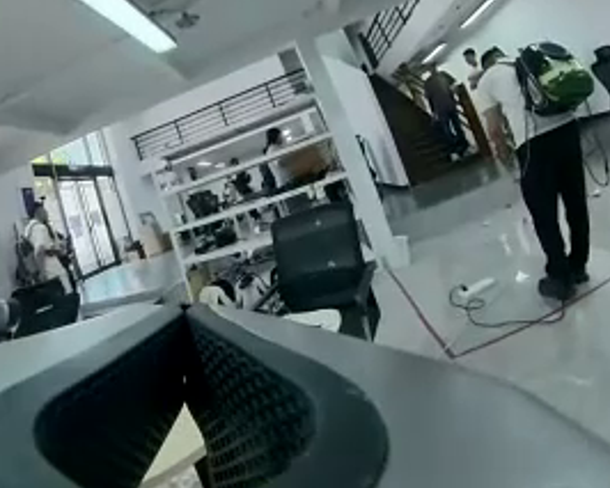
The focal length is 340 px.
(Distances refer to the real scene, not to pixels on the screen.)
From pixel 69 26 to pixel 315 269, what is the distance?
2.541 meters

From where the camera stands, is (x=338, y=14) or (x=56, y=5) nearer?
(x=56, y=5)

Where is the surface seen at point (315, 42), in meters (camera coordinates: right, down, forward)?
(0.233, -2.232, 3.568)

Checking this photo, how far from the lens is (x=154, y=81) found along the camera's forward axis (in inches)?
143.42

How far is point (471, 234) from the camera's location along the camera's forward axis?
12.309 ft

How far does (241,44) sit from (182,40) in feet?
2.848

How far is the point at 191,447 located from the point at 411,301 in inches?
93.08

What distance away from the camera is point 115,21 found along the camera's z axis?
165.4 cm

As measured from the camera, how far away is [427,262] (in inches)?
137.46

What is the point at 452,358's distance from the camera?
195.3cm

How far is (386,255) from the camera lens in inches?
148.66

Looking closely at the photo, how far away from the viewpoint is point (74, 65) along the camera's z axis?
2467 millimetres

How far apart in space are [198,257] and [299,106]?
199.3 cm

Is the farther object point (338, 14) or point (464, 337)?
point (338, 14)

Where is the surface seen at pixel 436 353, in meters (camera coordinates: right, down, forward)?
(0.736, 0.617, 2.044)

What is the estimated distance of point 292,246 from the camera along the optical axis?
75.01 inches

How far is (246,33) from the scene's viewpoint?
11.248ft

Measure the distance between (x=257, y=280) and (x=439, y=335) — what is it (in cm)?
174.6

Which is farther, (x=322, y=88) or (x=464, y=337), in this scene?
(x=322, y=88)

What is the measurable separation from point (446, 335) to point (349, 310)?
74.2cm

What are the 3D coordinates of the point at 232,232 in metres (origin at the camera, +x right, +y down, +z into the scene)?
(-0.806, -0.114, 3.967)
